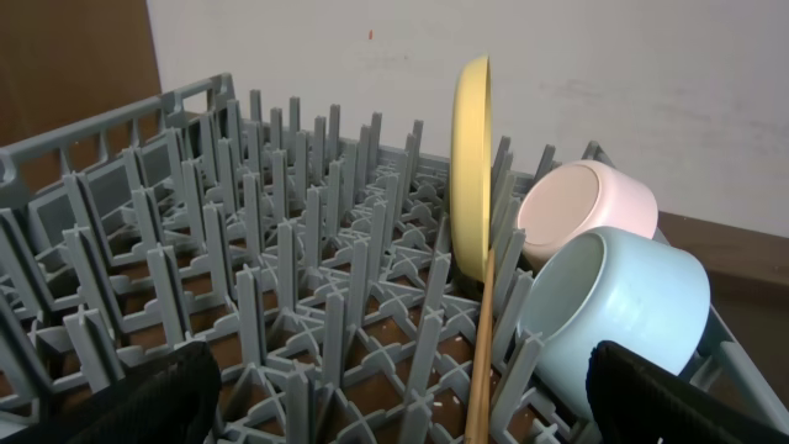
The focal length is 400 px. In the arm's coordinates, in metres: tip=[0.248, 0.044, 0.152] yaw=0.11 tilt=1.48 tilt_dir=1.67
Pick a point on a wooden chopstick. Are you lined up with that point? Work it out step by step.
Wooden chopstick: at (477, 418)
Where the gripper would land if lowered vertically: below the image
Gap right in the image: about 0.063 m
Gap up in the image: about 0.070 m
Image right, in the arm's axes = (cos(yaw), sin(yaw)) = (cos(0.11), sin(0.11)) = (0.994, 0.110)
Image up, in the arm's axes = (-sin(yaw), cos(yaw)) = (-0.110, 0.994)
Move = gap right * image right + gap up * image up = 0.063 * (0.994, 0.110) + 0.070 * (-0.110, 0.994) = (0.055, 0.077) m
Goal = tip + move = (0.248, 0.044) + (0.055, 0.077) = (0.303, 0.121) m
Length of the move = sqrt(0.055^2 + 0.077^2) = 0.095 m
Lined up (within 0.02 m)? 0.095 >= 0.02, so no
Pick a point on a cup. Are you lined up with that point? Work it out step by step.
Cup: at (620, 289)
Where the gripper would land if lowered vertically: below the image
Gap right in the image: about 0.122 m
Gap up in the image: about 0.093 m
Image right, in the arm's axes = (cos(yaw), sin(yaw)) = (cos(0.11), sin(0.11)) = (0.994, 0.110)
Image up, in the arm's axes = (-sin(yaw), cos(yaw)) = (-0.110, 0.994)
Move = gap right * image right + gap up * image up = 0.122 * (0.994, 0.110) + 0.093 * (-0.110, 0.994) = (0.111, 0.106) m
Goal = tip + move = (0.248, 0.044) + (0.111, 0.106) = (0.359, 0.150) m
Length of the move = sqrt(0.111^2 + 0.106^2) = 0.153 m
Lined up (within 0.02 m)? 0.153 >= 0.02, so no
